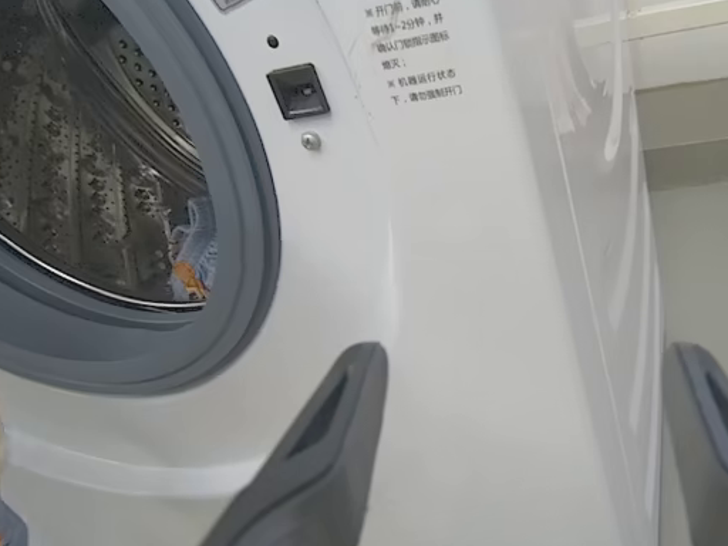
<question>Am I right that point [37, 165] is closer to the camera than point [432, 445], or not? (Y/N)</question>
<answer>N</answer>
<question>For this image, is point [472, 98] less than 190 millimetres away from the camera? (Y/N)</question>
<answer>N</answer>
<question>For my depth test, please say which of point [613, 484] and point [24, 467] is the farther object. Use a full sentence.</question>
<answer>Comparing how far point [613, 484] and point [24, 467] are from the camera, the farther is point [24, 467].</answer>
